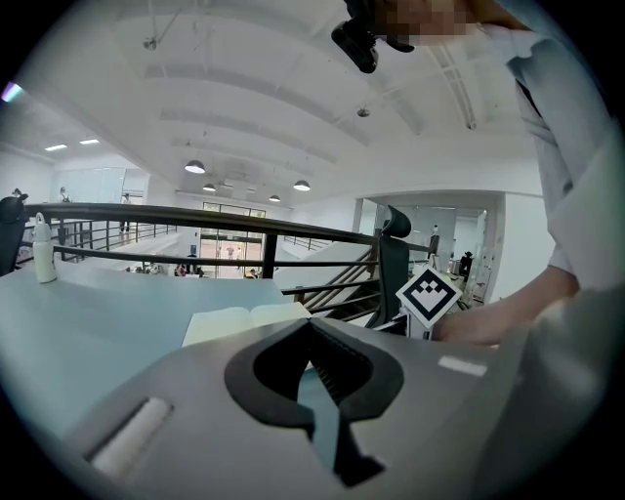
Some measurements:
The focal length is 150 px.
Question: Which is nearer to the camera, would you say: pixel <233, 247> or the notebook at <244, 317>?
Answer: The notebook at <244, 317> is closer.

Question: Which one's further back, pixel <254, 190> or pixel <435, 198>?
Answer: Looks like pixel <254, 190>.

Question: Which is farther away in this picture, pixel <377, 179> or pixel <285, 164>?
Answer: Pixel <285, 164> is deeper.

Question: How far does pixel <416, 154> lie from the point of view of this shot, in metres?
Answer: Estimated at 2.53 m.

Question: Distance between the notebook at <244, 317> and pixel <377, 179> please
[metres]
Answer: About 4.27 m, straight-line.

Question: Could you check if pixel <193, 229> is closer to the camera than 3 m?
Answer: no

